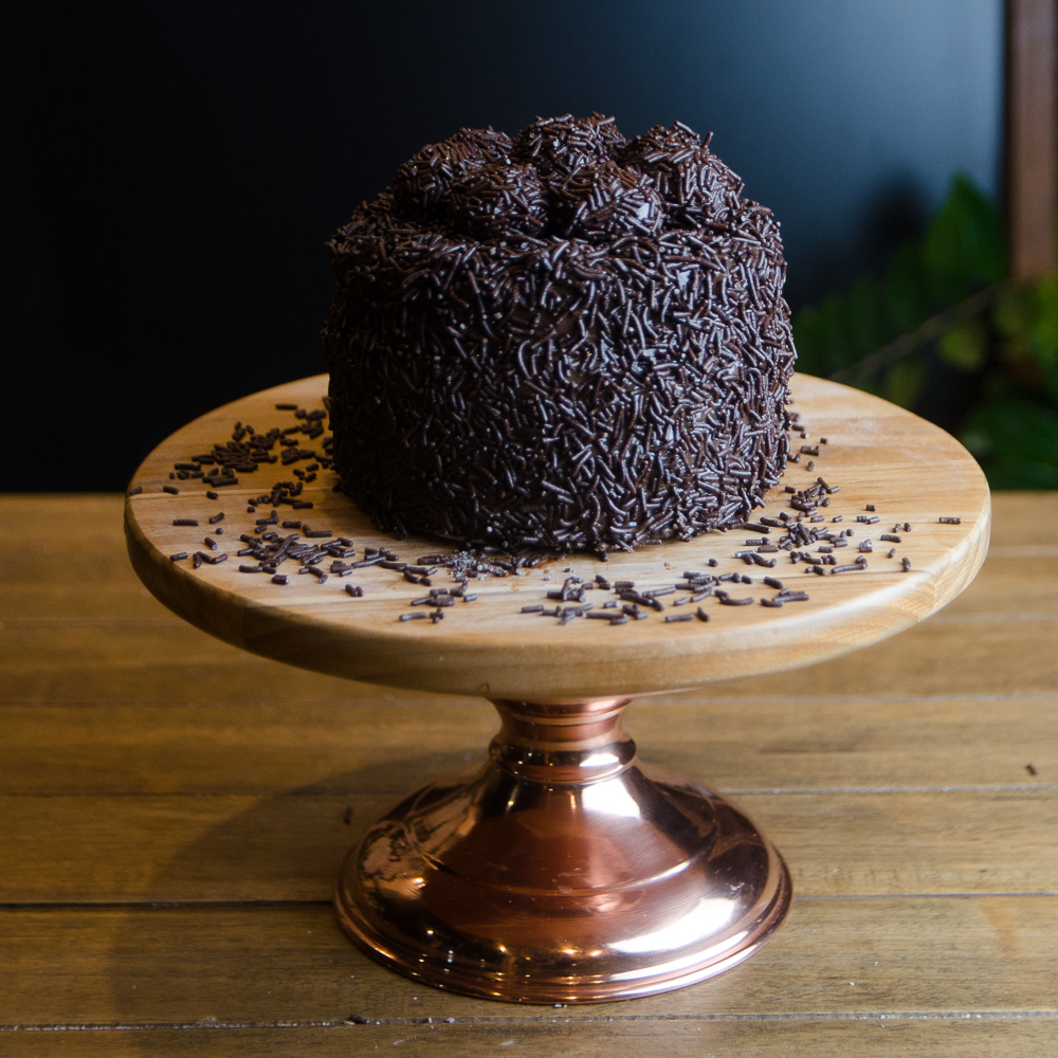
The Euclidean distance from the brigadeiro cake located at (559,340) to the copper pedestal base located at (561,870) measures 7.5 inches.
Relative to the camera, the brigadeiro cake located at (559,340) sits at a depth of 23.5 inches.
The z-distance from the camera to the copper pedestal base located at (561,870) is 26.8 inches.
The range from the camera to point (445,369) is 23.8 inches.
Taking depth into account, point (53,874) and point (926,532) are 13.2 inches apart.
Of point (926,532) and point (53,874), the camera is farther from point (53,874).
